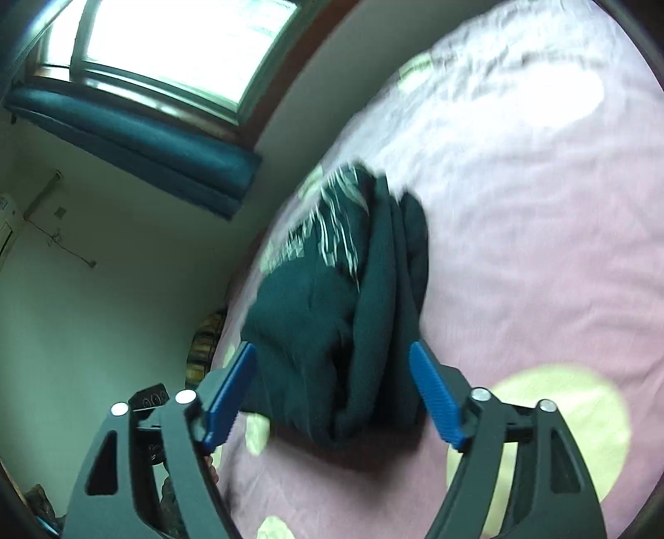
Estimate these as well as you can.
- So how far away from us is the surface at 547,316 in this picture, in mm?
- 106mm.
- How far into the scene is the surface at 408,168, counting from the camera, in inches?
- 11.6in.
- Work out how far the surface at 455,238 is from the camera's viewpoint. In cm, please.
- 19.5cm.
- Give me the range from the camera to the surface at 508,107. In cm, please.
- 17.1cm.
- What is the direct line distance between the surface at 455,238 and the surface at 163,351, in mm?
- 1421mm.
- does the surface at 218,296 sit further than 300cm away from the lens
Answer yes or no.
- No.
